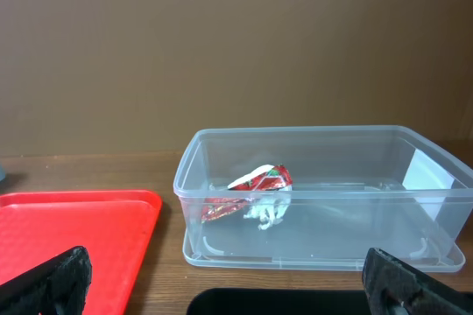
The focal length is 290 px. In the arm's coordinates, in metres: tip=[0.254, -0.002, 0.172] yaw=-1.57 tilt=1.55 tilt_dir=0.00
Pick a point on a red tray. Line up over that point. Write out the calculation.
Red tray: pixel (25, 227)
Spot straight below the gripper: below the picture
Error right in the picture ~ -0.303 m
Error up in the picture ~ 0.253 m
Picture right, in the arm's axes = (cos(yaw), sin(yaw)) = (cos(-1.57), sin(-1.57)) = (0.001, -1.000)
Picture up, in the arm's axes = (-sin(yaw), cos(yaw)) = (1.000, 0.001)
Move = error right * picture right + error up * picture up = -0.303 * (0.001, -1.000) + 0.253 * (1.000, 0.001) = (0.253, 0.303) m
Goal = tip + move = (0.254, -0.002) + (0.253, 0.303) = (0.507, 0.301) m
Length of the move = sqrt(0.253**2 + 0.303**2) = 0.395 m
Lined up already (within 0.02 m)? 0.395 >= 0.02, so no
